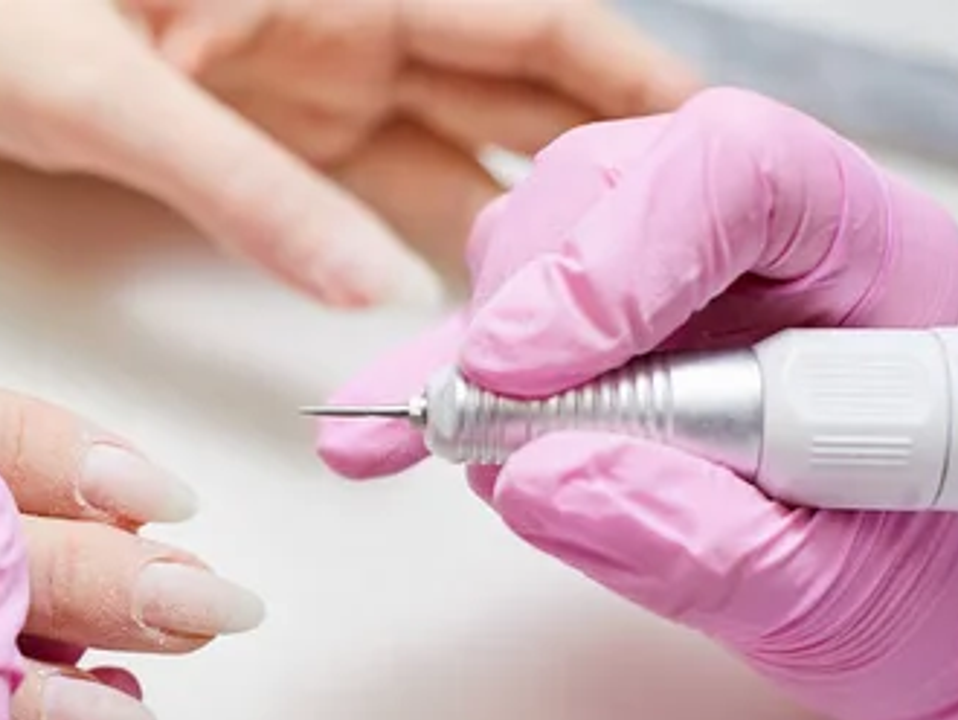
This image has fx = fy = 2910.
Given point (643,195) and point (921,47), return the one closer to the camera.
Out of point (643,195) and point (921,47), closest to the camera is point (643,195).
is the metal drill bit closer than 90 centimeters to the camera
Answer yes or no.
Yes
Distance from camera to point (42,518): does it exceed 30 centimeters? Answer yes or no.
Yes
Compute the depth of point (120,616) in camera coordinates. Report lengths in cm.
The z-distance from the camera to point (120,616) is 41.5 centimeters.
